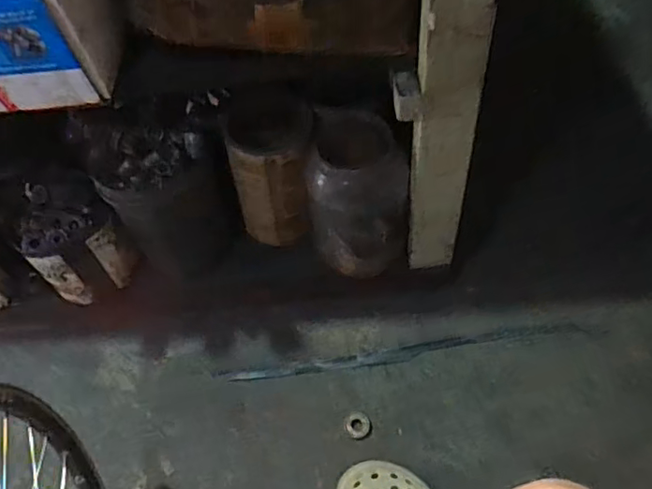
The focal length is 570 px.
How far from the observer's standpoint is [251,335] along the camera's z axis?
39.09 inches

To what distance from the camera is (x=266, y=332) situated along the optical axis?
3.261ft

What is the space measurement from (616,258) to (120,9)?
966 mm

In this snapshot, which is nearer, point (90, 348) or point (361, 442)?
point (361, 442)

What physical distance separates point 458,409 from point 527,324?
183mm

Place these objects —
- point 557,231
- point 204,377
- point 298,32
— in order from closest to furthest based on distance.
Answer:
1. point 298,32
2. point 204,377
3. point 557,231

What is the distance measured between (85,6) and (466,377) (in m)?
0.734

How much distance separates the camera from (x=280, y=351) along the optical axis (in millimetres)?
982

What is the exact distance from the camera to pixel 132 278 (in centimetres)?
96.2

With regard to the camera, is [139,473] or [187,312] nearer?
[139,473]

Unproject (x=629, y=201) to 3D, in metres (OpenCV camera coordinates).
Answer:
(0.587, -0.082, 1.107)

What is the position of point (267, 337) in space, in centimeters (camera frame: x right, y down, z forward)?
(-10.1, 16.1, 99.2)

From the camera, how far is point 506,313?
960 mm

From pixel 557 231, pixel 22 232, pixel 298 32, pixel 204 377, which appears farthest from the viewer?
pixel 557 231

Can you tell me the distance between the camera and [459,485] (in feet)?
2.739

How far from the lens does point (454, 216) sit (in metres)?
0.834

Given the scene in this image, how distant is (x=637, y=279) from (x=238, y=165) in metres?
0.764

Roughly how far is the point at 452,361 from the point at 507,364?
0.085 m

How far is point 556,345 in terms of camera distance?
91.9cm

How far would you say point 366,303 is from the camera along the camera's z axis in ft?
3.185

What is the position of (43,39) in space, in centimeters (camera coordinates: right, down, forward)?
(-29.3, -21.3, 59.6)

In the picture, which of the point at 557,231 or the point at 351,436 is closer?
the point at 351,436

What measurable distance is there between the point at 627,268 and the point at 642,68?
1.850ft
